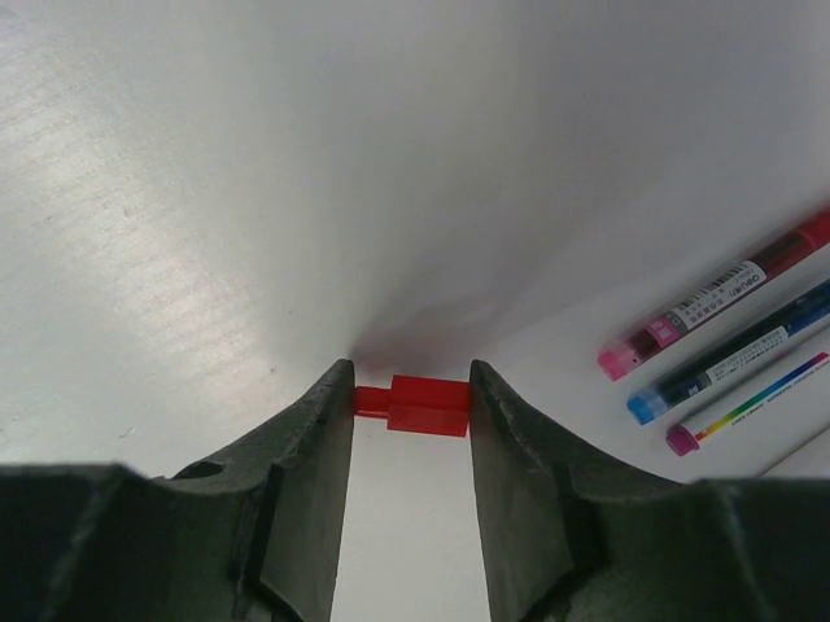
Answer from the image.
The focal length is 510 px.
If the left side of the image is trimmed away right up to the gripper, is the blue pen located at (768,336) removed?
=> No.
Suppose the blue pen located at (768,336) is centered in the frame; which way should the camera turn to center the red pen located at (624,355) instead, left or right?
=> Left.
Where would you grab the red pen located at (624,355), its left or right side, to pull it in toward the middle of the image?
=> Left.
